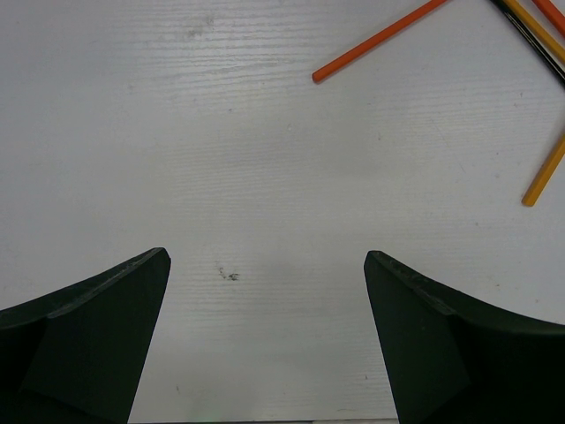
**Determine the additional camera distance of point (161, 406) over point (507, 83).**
Relative to point (507, 83), point (161, 406) is further back by 2.4 inches.

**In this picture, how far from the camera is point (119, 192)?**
Point (119, 192) sits 10.6 inches from the camera.

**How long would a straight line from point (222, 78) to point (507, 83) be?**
The straight-line distance between point (222, 78) and point (507, 83) is 8.1 inches.

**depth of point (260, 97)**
From where the picture was taken, point (260, 97) is about 9.9 inches away.

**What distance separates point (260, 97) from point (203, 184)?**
The distance from point (260, 97) to point (203, 184) is 3.1 inches.

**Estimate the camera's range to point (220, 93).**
The distance from the camera to point (220, 93) is 9.9 inches.

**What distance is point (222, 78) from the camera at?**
From the lens, point (222, 78) is about 9.9 inches away.

